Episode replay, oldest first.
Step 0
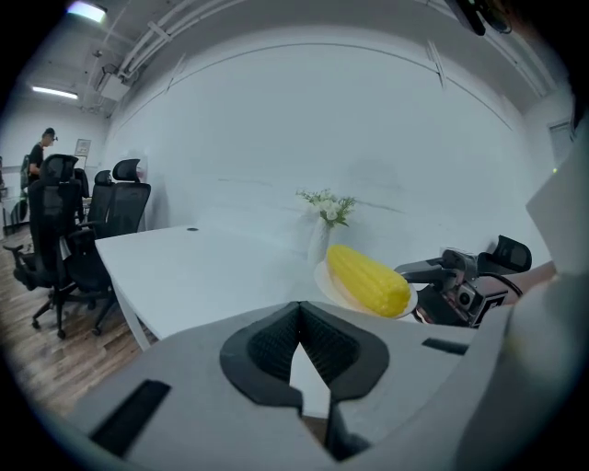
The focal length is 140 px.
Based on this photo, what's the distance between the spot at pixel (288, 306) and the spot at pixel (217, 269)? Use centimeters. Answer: 38.7
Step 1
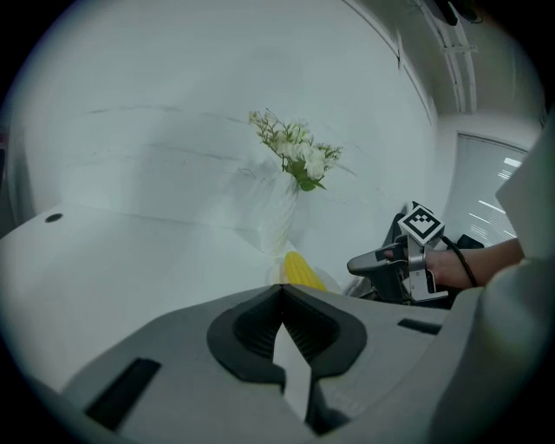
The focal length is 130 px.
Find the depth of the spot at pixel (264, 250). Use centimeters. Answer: 34.6
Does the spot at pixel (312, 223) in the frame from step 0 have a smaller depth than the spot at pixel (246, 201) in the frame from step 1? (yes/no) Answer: no
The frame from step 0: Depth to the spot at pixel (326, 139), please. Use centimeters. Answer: 60.2
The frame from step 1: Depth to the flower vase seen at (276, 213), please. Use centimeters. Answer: 31.1
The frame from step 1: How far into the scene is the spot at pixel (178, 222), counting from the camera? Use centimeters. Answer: 34.4
